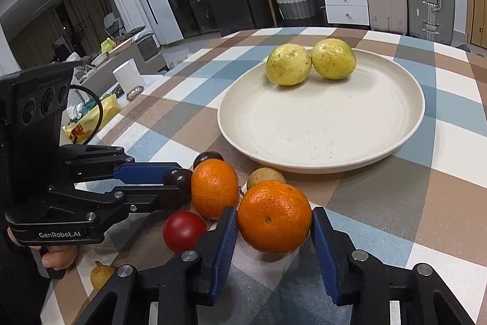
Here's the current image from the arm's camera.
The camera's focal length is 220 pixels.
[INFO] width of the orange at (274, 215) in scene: 0.04 m.
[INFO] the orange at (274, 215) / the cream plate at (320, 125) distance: 0.11 m.
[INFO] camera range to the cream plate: 0.20 m.
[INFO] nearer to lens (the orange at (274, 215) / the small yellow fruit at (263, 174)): The orange.
